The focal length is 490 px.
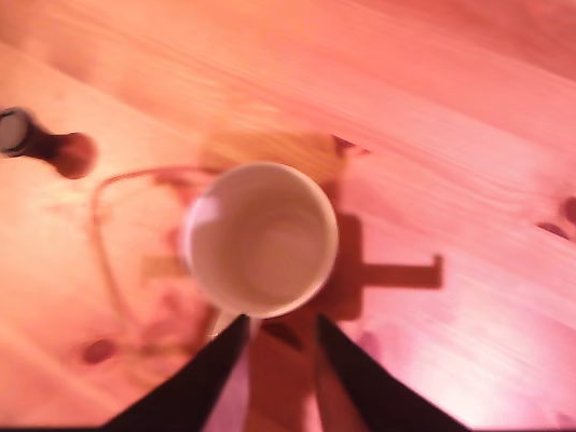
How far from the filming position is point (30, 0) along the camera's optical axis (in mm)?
412

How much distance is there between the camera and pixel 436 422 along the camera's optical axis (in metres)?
0.08

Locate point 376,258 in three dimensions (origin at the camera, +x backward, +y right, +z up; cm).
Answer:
(-32.2, 5.8, -2.8)

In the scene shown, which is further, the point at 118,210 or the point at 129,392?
the point at 118,210

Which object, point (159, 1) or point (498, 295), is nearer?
point (498, 295)

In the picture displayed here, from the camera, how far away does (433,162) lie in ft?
1.07

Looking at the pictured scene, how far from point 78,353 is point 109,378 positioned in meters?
0.03

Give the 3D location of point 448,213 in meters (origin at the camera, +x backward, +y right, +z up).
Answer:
(-0.319, 0.102, 0.002)

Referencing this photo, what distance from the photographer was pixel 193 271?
0.854 ft

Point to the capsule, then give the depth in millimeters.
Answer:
(16,130), 343 millimeters

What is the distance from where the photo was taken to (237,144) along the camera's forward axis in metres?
0.35

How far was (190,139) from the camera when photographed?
1.188 feet

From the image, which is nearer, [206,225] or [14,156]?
[206,225]

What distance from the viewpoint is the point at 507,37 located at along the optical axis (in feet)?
1.08

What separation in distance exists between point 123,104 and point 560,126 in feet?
1.00

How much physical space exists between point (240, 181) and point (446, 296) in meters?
0.15

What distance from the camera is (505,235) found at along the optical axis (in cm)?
31.0

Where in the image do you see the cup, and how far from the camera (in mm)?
(261, 239), 339 mm

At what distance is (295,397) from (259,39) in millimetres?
254
